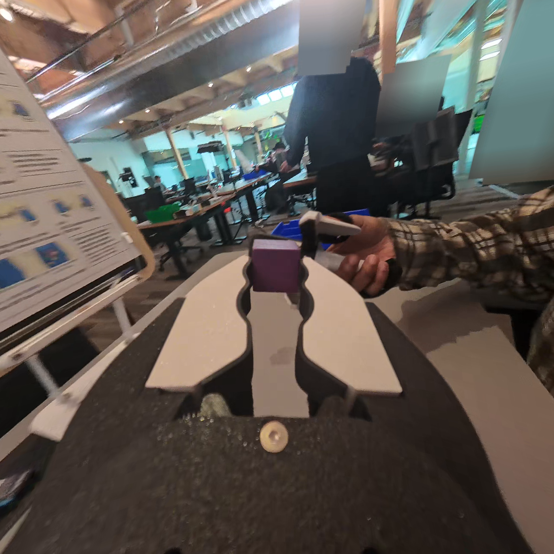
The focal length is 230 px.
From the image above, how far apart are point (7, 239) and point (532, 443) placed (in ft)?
2.095

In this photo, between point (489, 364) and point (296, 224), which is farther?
point (296, 224)

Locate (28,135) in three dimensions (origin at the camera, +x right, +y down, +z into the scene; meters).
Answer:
(-0.368, -0.210, 0.344)

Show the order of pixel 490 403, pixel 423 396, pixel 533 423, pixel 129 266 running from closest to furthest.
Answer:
pixel 423 396, pixel 533 423, pixel 490 403, pixel 129 266

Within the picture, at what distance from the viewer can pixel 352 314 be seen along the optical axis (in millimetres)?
87

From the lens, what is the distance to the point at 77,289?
1.174ft

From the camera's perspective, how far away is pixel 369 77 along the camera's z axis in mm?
1277

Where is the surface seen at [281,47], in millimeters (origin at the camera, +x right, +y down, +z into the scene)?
(70, -3394, 3437)

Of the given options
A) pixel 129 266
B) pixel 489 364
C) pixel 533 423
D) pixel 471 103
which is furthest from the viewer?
pixel 471 103

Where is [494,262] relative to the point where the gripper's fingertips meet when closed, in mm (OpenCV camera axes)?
(315, -12, 192)

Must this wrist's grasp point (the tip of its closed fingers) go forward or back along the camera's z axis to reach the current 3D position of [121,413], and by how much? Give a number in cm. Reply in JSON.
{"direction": "back", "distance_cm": 8.7}

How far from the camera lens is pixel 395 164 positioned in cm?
182.1

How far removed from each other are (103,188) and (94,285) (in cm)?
18.4

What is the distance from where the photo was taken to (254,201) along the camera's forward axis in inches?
175.69

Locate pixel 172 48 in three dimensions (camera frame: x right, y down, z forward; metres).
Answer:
(-1.493, -3.247, 3.309)

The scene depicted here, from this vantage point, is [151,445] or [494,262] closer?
[151,445]

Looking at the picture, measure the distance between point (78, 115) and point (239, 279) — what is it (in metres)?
6.787

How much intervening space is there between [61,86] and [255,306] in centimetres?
592.1

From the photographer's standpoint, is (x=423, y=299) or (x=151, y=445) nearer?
(x=151, y=445)

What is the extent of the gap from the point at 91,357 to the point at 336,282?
1.420 meters

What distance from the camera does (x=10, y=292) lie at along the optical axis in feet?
0.963

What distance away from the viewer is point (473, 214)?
2.571 meters

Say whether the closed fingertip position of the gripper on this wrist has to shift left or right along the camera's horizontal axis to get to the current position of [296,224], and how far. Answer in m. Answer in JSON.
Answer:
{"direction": "right", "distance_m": 0.065}

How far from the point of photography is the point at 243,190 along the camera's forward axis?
3726 mm

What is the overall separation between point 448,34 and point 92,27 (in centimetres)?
594.4

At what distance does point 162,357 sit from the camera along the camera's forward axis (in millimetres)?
69

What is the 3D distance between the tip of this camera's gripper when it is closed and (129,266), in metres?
0.409
